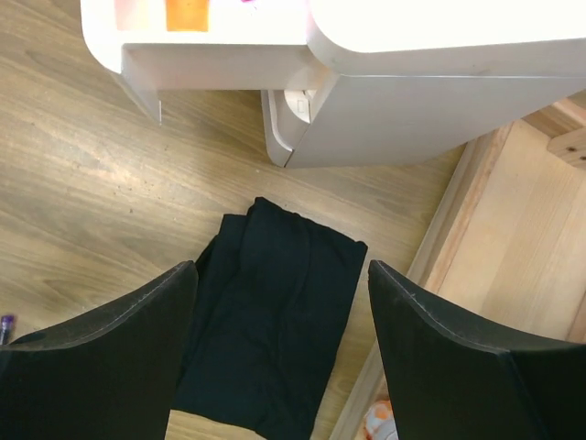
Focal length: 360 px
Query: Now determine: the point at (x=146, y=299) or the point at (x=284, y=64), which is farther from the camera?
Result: Looks like the point at (x=284, y=64).
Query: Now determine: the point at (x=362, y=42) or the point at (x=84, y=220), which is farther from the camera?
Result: Looks like the point at (x=84, y=220).
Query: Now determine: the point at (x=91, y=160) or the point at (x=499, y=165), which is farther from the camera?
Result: Looks like the point at (x=499, y=165).
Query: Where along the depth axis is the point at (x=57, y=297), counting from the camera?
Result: 14.3 inches from the camera.
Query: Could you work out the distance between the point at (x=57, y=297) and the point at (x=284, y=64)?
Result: 13.1 inches or so.
